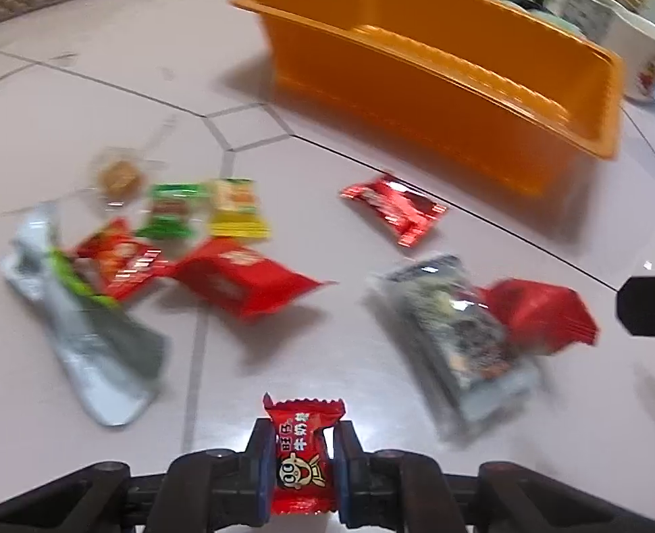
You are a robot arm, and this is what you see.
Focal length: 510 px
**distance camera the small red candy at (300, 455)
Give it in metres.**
0.133 metres

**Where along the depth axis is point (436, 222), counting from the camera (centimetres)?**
29.2 centimetres

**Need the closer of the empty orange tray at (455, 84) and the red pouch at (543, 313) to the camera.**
the red pouch

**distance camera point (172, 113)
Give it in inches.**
13.2 inches

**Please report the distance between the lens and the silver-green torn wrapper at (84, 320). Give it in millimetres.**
194 millimetres

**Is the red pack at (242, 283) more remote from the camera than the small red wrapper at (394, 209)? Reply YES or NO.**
NO

